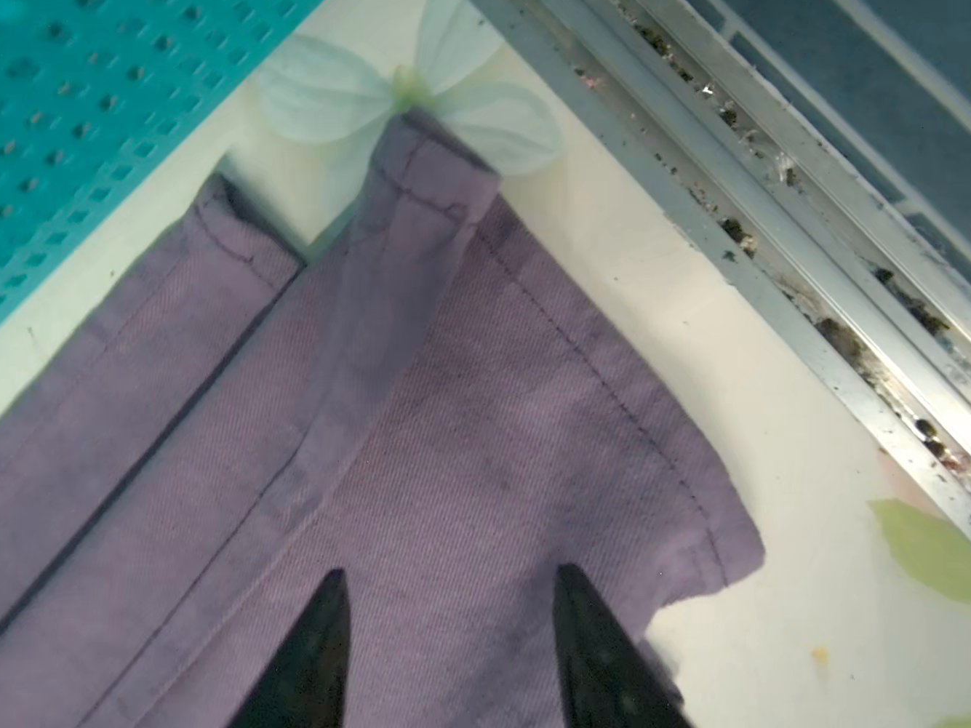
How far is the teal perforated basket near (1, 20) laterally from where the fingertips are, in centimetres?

left by 8 centimetres

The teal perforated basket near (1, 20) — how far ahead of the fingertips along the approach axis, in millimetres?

43 millimetres

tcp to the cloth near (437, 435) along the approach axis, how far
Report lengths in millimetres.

66 millimetres

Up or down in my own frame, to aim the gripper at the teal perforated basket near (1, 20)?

up

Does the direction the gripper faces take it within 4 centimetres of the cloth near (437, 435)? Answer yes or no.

yes

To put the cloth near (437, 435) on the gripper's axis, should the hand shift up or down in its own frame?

down

